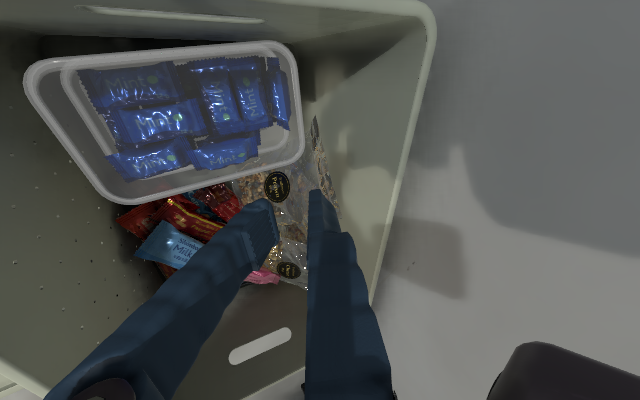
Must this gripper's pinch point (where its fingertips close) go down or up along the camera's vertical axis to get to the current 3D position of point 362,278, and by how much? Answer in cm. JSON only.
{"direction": "down", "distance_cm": 2.1}

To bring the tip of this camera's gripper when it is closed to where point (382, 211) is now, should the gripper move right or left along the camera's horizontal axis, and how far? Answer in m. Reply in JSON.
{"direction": "right", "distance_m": 0.071}

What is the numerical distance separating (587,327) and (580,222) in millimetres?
63

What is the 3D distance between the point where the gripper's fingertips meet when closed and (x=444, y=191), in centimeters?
11.9

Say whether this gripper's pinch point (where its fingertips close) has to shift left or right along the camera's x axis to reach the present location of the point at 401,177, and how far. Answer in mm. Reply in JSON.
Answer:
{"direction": "right", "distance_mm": 81}

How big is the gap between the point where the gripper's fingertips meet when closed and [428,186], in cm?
11.5

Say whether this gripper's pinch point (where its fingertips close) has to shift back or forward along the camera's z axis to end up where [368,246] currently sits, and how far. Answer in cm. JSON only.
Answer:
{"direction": "forward", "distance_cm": 8.1}

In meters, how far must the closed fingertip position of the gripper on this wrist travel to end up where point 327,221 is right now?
0.05

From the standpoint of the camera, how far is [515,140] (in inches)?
5.92

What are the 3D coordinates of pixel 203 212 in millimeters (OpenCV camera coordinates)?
(-170, 18, 336)

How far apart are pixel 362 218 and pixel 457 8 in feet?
0.65

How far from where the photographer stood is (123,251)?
0.28 m

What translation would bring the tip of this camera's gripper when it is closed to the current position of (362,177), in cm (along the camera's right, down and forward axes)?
(5.3, -3.3, 5.7)

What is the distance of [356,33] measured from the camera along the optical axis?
193 millimetres

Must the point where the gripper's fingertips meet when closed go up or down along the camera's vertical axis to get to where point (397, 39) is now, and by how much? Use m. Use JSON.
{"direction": "up", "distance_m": 0.126}

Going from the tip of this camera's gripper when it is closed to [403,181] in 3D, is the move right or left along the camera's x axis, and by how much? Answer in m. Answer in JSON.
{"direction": "right", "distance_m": 0.097}

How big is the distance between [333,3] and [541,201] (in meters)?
0.17

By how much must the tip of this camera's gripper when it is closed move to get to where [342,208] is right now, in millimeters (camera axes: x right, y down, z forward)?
(37, 3, 111)

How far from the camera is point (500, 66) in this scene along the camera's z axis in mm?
150

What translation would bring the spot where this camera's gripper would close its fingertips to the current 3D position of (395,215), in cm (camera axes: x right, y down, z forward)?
(9.5, 1.0, 7.5)
